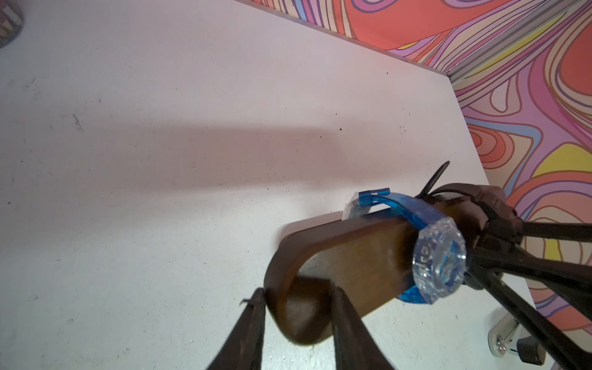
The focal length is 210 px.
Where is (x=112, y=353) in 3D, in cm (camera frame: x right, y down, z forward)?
(-14.5, 12.6, 16.2)

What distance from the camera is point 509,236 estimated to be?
13.8 cm

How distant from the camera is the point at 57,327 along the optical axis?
0.153 metres

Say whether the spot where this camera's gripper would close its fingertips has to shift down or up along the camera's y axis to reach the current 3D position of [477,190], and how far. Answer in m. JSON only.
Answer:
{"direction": "up", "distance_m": 0.044}

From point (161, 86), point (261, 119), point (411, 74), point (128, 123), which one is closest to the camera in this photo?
point (128, 123)

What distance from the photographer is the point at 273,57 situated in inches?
12.77

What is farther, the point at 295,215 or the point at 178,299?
the point at 295,215

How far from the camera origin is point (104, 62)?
21.4 centimetres

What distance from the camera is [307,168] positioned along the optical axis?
29.6 centimetres

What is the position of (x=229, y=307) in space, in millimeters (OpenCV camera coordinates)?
(-67, 118, 206)

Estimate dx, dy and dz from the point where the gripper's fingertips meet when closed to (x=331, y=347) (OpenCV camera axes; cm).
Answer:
(4.1, 13.2, 14.7)

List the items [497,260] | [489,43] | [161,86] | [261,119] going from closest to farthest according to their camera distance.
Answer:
[497,260]
[161,86]
[261,119]
[489,43]

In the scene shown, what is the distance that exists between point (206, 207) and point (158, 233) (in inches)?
1.87

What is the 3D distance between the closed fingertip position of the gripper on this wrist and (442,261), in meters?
0.081

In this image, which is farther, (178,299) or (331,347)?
(331,347)

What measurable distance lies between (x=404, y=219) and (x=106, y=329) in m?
0.236

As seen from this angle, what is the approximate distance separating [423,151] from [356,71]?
0.216 m

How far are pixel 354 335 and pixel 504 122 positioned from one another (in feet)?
2.603

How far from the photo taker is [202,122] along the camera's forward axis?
0.801 feet

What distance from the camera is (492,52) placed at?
0.583 metres

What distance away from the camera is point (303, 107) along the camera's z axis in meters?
0.325

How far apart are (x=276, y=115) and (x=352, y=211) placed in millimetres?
194

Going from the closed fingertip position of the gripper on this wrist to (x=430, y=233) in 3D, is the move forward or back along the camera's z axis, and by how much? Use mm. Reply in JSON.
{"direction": "forward", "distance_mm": 18}

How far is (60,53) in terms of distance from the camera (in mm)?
199

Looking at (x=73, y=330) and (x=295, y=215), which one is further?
(x=295, y=215)

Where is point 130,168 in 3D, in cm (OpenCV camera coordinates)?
(-16.1, -1.2, 20.0)

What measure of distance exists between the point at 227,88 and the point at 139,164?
0.136 meters
